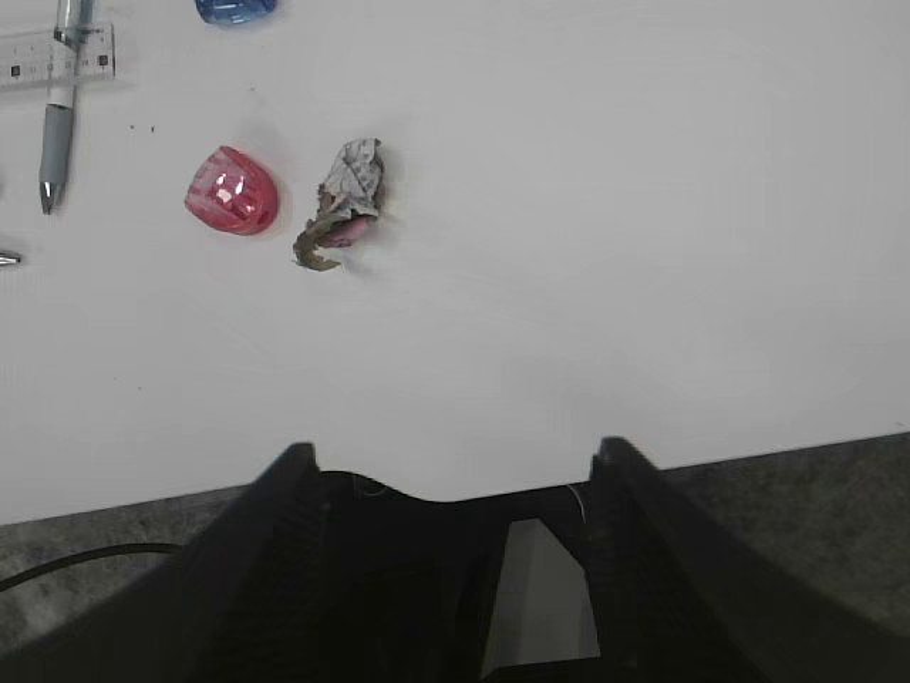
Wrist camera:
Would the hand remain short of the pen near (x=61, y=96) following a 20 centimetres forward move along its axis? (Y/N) Y
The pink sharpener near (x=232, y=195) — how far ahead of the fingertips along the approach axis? 23.2 centimetres
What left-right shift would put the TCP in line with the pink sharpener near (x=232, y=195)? 10.0 centimetres to the left
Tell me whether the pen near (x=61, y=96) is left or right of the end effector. Left
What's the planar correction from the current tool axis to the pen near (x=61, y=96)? 19.3 centimetres to the left, 2.6 centimetres up
